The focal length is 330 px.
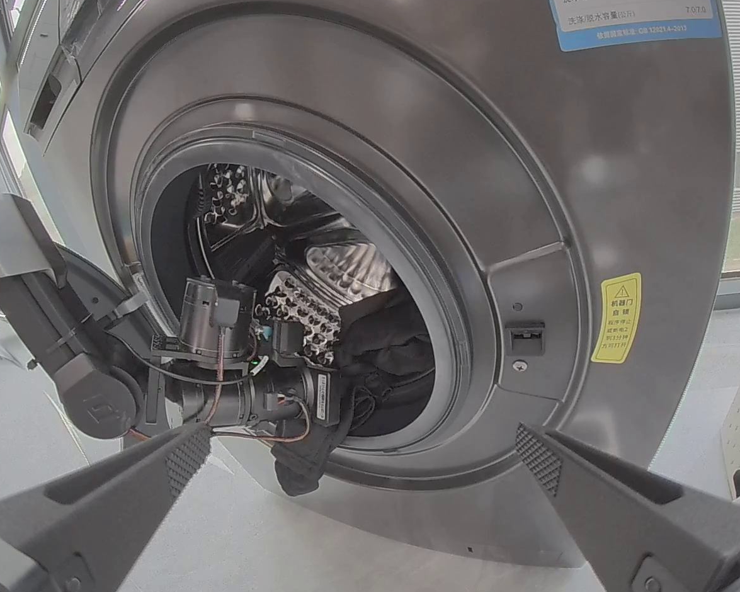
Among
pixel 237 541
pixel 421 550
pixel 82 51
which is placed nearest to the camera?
pixel 82 51

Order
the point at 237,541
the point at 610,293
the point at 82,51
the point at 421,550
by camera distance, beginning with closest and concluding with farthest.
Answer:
the point at 610,293, the point at 82,51, the point at 421,550, the point at 237,541

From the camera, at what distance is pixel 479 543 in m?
0.37

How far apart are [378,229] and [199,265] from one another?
283mm

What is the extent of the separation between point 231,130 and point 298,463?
0.973 ft

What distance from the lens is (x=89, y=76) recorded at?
0.549ft

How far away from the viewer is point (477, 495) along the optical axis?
286 mm

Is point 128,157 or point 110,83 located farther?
point 128,157

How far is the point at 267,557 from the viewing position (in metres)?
0.50

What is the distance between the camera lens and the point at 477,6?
88 mm

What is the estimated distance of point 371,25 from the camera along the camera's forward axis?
10.4cm

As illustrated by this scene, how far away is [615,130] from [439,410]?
203mm

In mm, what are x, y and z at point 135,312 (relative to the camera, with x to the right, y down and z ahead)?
(-271, 25, 327)

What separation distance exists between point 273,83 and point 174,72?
7.9 centimetres

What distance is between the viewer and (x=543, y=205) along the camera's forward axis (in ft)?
0.41

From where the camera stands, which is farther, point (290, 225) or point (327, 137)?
point (290, 225)

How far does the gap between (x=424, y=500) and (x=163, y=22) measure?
470mm

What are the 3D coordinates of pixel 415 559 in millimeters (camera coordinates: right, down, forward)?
(77, 428, 453)

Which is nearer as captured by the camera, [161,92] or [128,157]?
[161,92]

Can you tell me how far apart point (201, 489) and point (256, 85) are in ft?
2.75

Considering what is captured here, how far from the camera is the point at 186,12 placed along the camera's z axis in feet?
0.39

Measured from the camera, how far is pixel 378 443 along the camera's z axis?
302 mm

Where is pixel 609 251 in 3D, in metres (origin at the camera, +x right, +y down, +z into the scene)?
(0.104, -0.017, 0.123)
